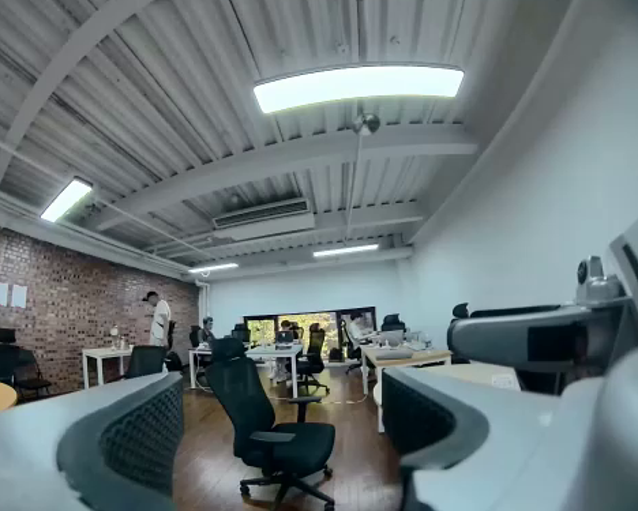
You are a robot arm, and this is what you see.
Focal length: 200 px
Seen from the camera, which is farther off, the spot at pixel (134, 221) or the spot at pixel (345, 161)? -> The spot at pixel (134, 221).
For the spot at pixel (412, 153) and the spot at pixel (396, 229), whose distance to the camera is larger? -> The spot at pixel (396, 229).
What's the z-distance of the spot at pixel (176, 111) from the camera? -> 1.27 m.
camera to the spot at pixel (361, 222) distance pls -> 3.36 m.
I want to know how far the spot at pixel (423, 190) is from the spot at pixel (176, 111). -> 3.30 m.
